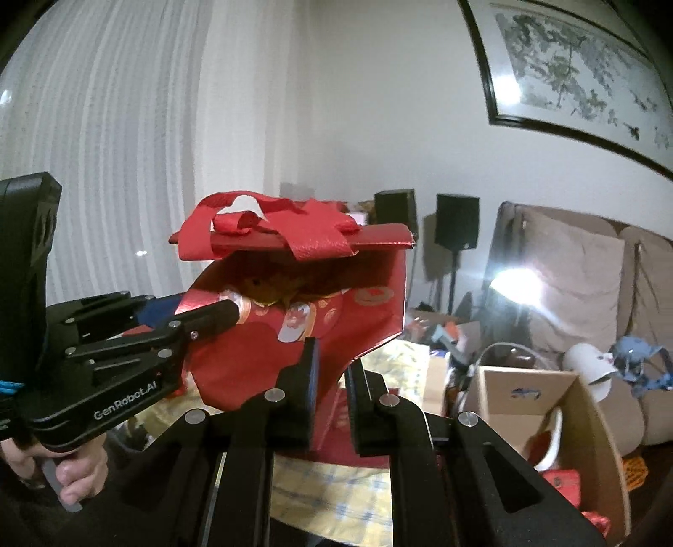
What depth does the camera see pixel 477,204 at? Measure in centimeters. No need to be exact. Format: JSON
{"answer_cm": 94}
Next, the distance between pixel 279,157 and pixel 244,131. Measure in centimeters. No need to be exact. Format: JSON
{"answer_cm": 25}
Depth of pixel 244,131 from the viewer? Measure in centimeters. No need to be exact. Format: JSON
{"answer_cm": 81}
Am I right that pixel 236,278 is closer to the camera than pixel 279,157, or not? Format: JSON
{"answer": true}
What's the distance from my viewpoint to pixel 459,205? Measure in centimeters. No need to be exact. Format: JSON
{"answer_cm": 92}
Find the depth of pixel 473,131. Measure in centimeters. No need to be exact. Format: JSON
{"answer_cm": 93}
